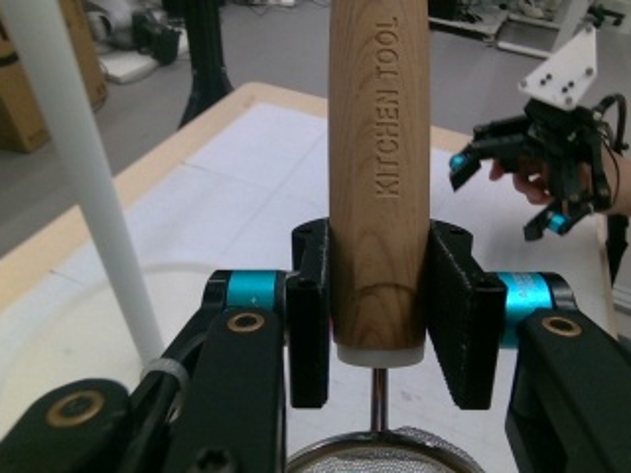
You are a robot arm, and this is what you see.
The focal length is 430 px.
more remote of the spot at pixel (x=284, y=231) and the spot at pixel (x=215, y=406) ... spot at pixel (x=284, y=231)
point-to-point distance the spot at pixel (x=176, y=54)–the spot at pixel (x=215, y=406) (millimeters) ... 2626
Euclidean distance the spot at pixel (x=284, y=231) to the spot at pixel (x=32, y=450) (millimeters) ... 418
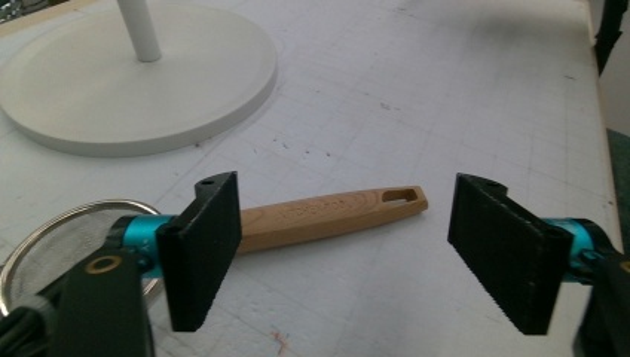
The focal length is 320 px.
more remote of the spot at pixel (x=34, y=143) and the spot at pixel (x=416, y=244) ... spot at pixel (x=34, y=143)
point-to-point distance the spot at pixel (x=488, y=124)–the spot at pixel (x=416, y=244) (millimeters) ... 138
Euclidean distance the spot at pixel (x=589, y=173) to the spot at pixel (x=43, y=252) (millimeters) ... 342
